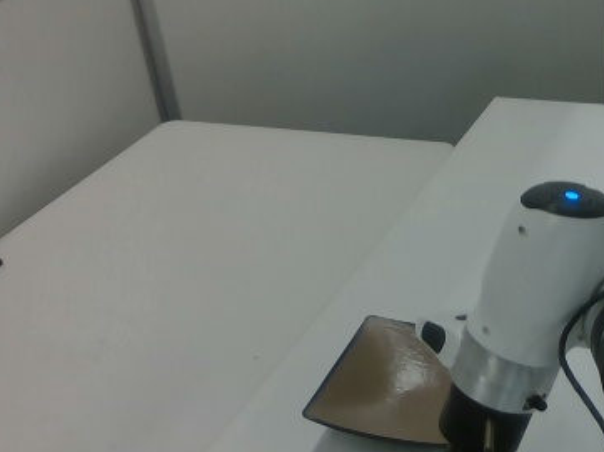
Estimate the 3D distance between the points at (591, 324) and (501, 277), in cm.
8.1
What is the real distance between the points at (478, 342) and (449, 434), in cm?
9.3
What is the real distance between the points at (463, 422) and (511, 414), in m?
0.041
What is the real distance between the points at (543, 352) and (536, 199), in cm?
12.0
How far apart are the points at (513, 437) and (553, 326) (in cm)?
11.6
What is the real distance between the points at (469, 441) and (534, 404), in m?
0.065
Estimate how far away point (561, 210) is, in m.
0.749
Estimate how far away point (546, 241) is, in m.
0.751
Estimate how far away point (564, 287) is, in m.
0.766
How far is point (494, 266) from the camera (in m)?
0.785
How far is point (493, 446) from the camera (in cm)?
84.9
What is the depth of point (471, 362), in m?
0.817
